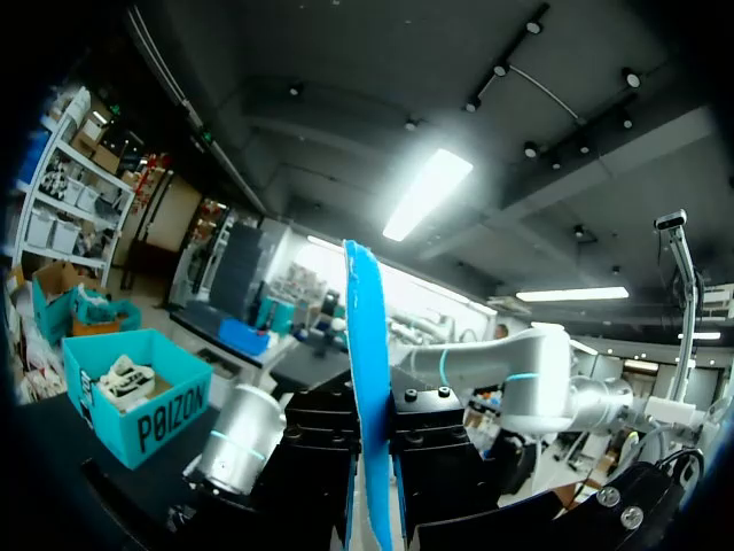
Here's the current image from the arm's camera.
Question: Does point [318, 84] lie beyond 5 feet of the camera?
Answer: yep

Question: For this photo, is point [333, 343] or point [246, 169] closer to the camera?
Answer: point [333, 343]

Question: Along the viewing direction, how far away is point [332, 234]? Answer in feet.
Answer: approx. 20.6 feet

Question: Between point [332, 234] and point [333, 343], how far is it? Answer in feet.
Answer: approx. 14.8 feet

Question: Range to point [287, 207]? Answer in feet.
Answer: approx. 20.4 feet

